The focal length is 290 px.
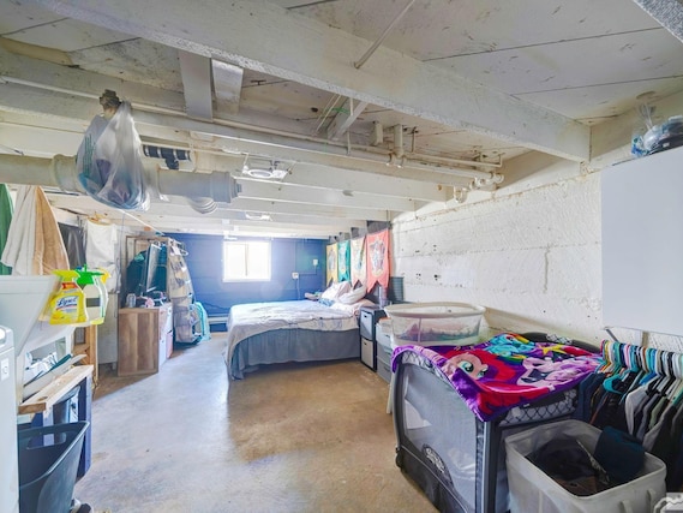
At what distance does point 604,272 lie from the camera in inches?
52.2

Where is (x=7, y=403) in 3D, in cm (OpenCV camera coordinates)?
(-113, 50, 105)

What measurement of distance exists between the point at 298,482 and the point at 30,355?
1.77m

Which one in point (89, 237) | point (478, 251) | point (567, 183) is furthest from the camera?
point (89, 237)

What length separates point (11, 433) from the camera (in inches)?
42.2

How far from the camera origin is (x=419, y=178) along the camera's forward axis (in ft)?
7.83

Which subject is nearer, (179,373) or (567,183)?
(567,183)

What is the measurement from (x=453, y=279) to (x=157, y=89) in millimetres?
2712

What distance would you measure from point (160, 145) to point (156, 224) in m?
3.62

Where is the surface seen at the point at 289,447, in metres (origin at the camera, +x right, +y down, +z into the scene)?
(-0.37, 1.42, 2.19)

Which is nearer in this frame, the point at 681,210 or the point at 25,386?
the point at 681,210

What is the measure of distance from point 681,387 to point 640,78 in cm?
136

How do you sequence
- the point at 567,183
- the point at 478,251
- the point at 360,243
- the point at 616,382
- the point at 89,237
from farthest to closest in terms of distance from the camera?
the point at 360,243, the point at 89,237, the point at 478,251, the point at 567,183, the point at 616,382

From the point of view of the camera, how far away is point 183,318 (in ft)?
17.0

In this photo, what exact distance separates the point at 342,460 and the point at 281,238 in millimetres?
5561

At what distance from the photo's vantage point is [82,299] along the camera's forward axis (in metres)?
1.54

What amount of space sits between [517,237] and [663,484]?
1599 mm

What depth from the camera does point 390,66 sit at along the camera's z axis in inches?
45.5

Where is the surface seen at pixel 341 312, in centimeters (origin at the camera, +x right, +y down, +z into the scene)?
(2, 82, 425)

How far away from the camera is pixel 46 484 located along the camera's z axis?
1204 millimetres

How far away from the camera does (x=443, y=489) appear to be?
1.55m

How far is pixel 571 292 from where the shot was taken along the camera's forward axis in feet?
6.07

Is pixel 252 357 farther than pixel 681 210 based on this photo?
Yes
